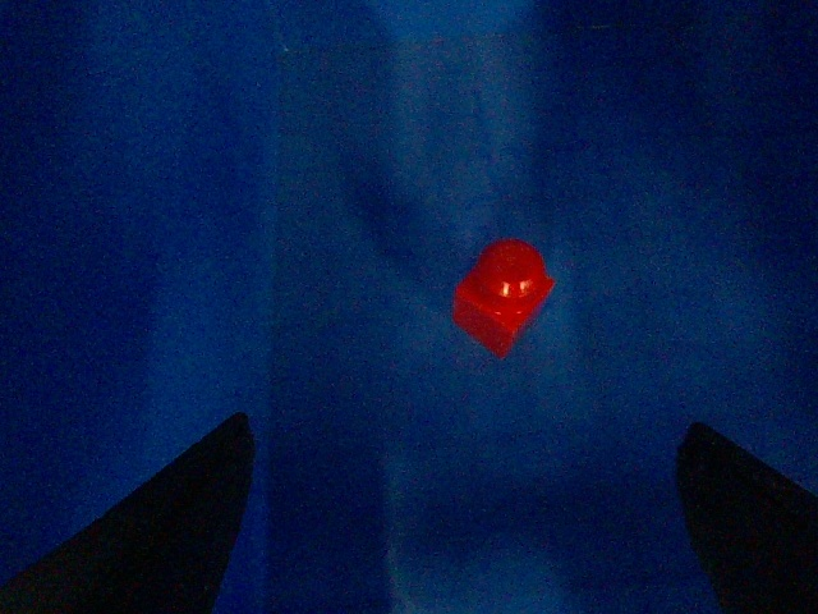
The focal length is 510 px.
- How far laterally do the gripper fingers have to travel to be aligned with the red block @ (499, 299)?
- Roughly 2.3 cm right.
- Please estimate how far the red block @ (499, 299) lies ahead of the gripper tips along its pointing axis.
- 11.5 cm from the fingertips.
